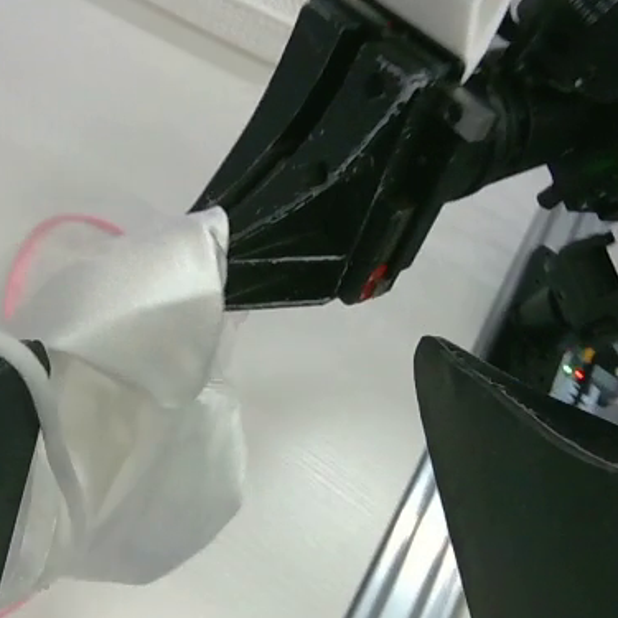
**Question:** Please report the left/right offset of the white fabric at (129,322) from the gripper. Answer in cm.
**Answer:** left 2.7

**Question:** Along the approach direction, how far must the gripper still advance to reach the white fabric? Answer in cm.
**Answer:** 2.2

